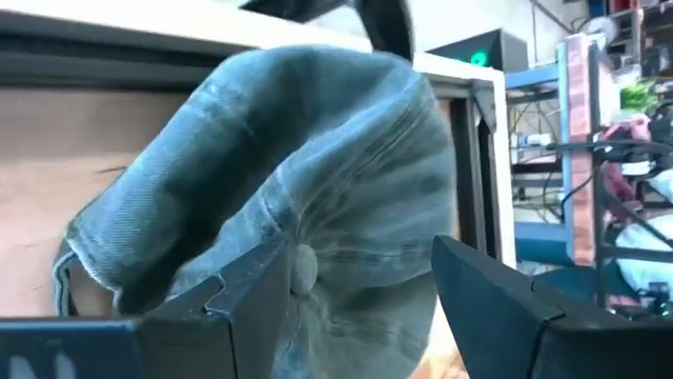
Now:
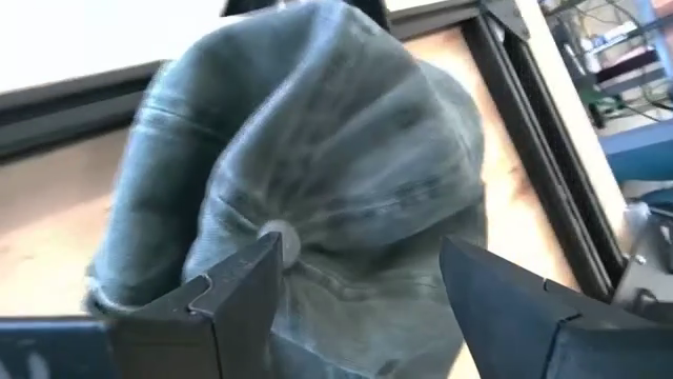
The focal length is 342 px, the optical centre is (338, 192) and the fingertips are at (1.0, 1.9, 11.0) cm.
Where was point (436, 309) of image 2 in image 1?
[398, 358]
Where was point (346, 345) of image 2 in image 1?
out of view
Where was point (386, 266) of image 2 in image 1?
[366, 308]
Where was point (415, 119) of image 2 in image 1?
[436, 188]
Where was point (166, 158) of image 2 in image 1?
[207, 148]
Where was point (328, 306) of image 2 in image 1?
[316, 336]
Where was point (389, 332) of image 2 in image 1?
[359, 371]
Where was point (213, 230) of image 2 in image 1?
[249, 239]
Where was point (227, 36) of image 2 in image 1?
[306, 57]
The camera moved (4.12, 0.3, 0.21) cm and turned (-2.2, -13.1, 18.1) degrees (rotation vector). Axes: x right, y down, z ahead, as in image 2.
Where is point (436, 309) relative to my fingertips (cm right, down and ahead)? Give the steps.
In image 1: (398, 358)
Lens distortion: small
With the camera's turn undone = (398, 358) rotated by (2.2, 13.1, -18.1) degrees = (532, 315)
Disparity in x = 532 - 436 = 96 px
Pixels from centre = 532 - 338 = 194 px
Depth = (focal length * move right - pixels from centre * move ahead) / disparity = (342 * 4.12 - 194 * 0.21) / 96 = (1409.04 - 40.74) / 96 = 1368.3 / 96 = 14.3 cm
Right of the camera = (x - centre x) * depth / focal length = (436 - 338) * 14.3 / 342 = 4.1 cm
Down from the camera = (y - centre y) * depth / focal length = (309 - 192) * 14.3 / 342 = 4.9 cm
Offset = (right, down, depth) - fingertips = (4.1, 4.9, 14.3) - (1.0, 1.9, 11.0) = (3.1, 3.0, 3.3) cm
Between the fingers? no
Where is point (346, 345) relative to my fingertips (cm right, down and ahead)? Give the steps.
In image 1: out of view, so can't triangulate
Estimated depth: about 12.1 cm
Right of the camera = (x - centre x) * depth / focal length = (346 - 338) * 12.1 / 342 = 0.3 cm
Down from the camera = (y - centre y) * depth / focal length = (345 - 192) * 12.1 / 342 = 5.4 cm
Offset = (right, down, depth) - fingertips = (0.3, 5.4, 12.1) - (1.0, 1.9, 11.0) = (-0.7, 3.5, 1.1) cm
Between the fingers? no
